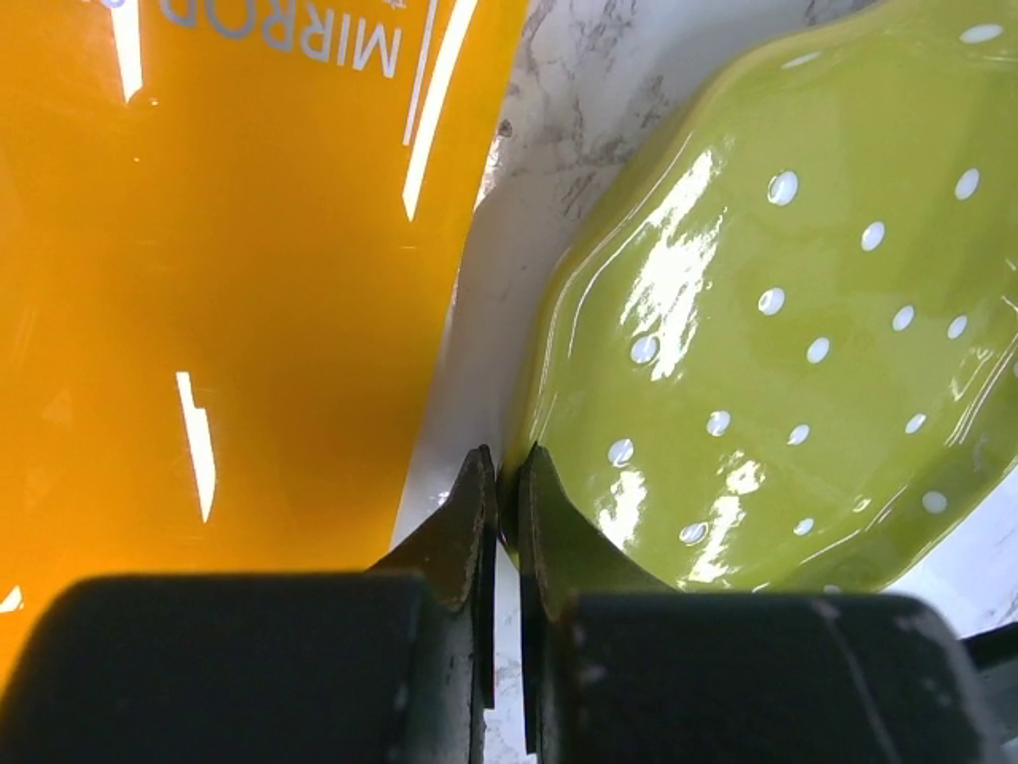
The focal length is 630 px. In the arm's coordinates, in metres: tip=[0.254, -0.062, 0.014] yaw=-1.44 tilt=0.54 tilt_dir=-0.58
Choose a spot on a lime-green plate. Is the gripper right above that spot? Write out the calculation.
Lime-green plate: pixel (769, 390)
Going straight down, the gripper lands at: (508, 458)
Gap right in the image ≈ 0.076 m
Gap up in the image ≈ 0.004 m
Image right, in the arm's axes = (cos(yaw), sin(yaw)) = (cos(-1.44), sin(-1.44)) = (0.130, -0.991)
Image up, in the arm's axes = (-sin(yaw), cos(yaw)) = (0.991, 0.130)
Move = gap right × image right + gap up × image up = 0.076 × (0.130, -0.991) + 0.004 × (0.991, 0.130) = (0.014, -0.075) m
Target = tip + move = (0.254, -0.062) + (0.014, -0.075) = (0.268, -0.137) m
Length of the move = √(0.014² + (-0.075)²) = 0.076 m
Lined up (within 0.02 m)? 0.076 ≥ 0.02, so no
